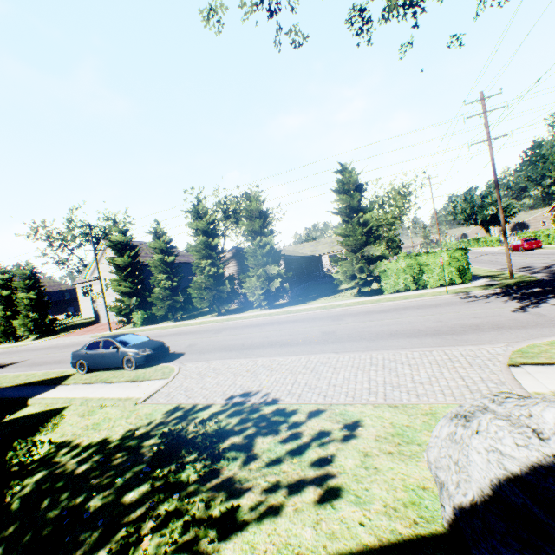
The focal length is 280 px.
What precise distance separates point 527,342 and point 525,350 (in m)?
0.67

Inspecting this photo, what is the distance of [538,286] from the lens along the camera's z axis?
48.3ft

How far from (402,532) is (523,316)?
10.5m

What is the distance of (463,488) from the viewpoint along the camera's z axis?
123 inches

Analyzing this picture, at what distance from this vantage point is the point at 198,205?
2681 centimetres

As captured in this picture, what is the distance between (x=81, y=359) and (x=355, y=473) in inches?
556

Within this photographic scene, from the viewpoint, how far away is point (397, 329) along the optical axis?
11578 millimetres

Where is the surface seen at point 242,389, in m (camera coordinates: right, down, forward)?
(-1.06, 3.38, 8.35)

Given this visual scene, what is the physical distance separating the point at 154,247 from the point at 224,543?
28649 millimetres

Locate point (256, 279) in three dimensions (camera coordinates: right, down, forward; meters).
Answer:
(-1.89, 0.19, 24.62)

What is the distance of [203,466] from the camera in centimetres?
515

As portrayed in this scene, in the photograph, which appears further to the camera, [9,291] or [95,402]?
[9,291]

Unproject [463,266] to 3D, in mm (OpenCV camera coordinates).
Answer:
(12767, -744, 19047)

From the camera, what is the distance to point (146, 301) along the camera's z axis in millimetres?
31453

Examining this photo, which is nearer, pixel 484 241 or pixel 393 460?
pixel 393 460

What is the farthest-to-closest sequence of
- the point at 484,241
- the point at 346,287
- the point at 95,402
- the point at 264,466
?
1. the point at 484,241
2. the point at 346,287
3. the point at 95,402
4. the point at 264,466

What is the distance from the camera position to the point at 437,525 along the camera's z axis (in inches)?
132

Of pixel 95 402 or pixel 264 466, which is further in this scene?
pixel 95 402

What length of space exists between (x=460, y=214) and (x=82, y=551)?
79.8m

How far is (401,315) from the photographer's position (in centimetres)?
1402

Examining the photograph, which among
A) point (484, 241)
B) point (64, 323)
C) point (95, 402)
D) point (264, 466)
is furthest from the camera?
point (484, 241)

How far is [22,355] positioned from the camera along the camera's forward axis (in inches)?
974

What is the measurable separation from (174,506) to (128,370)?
31.8 ft
